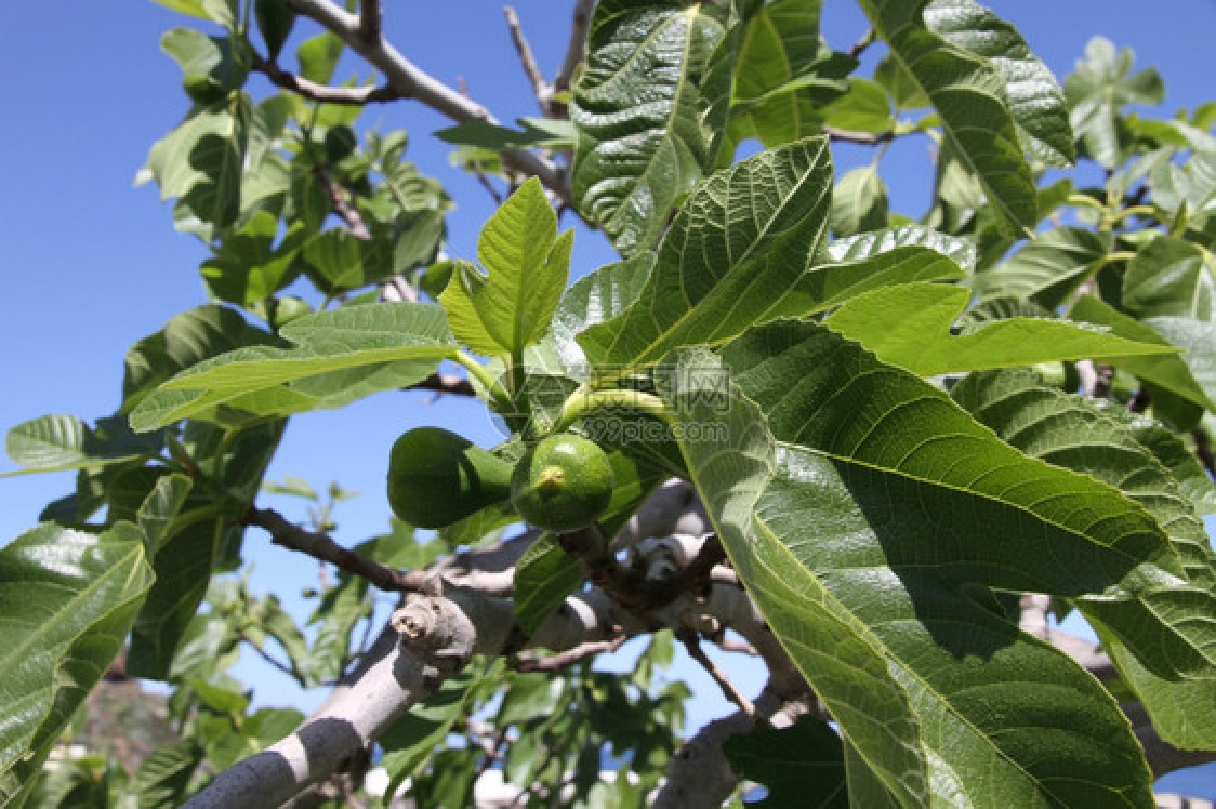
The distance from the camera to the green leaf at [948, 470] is 35 centimeters.
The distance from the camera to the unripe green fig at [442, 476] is 38 centimeters.
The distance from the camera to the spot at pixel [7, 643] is 47 centimeters.
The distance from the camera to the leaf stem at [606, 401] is 39 centimeters.
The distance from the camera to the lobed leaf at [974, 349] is 38 centimeters.
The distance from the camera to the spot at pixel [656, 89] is 49 centimeters.
